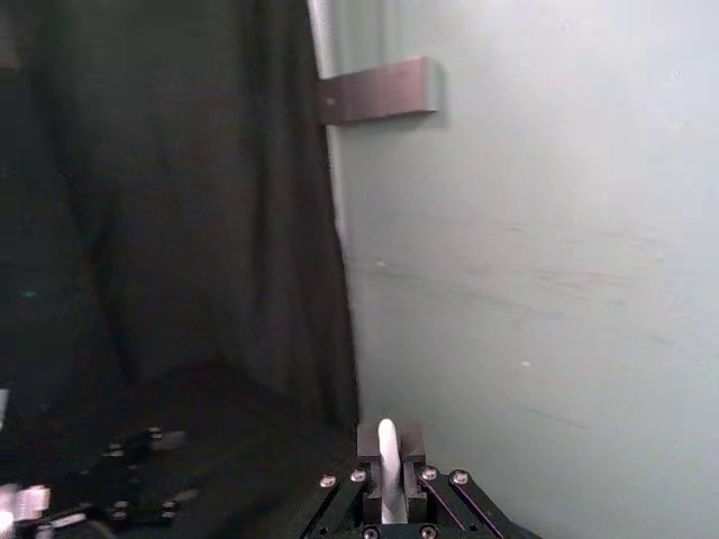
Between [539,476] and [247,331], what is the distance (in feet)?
2.163

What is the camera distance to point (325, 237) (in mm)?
974

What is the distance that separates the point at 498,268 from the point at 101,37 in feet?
2.536

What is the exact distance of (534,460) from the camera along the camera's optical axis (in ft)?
2.683

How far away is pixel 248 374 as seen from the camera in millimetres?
1015

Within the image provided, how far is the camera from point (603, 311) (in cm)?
66.8

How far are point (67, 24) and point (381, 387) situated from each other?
91.9 centimetres

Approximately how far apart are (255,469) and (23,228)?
54.2 cm

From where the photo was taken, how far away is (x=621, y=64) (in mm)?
575

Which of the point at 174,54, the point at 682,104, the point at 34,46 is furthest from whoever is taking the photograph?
the point at 174,54

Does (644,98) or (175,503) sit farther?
(644,98)

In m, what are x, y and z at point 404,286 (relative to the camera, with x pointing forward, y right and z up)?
(0.924, 0.096, -0.035)

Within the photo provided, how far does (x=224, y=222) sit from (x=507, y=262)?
22.01 inches

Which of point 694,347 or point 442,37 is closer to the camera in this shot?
point 694,347

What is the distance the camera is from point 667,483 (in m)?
0.668

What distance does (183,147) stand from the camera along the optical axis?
0.837m

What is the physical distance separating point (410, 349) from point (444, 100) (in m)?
0.508

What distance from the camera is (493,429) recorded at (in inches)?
33.91

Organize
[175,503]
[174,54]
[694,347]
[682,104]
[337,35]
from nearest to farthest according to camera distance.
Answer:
[175,503], [682,104], [694,347], [174,54], [337,35]

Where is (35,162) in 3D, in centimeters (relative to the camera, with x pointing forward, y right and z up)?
(70.6, -52.1, 17.4)

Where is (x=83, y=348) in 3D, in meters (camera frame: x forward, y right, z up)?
(0.814, -0.511, -0.146)

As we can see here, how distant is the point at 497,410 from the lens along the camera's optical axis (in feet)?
2.774

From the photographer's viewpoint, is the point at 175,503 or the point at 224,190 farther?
the point at 224,190
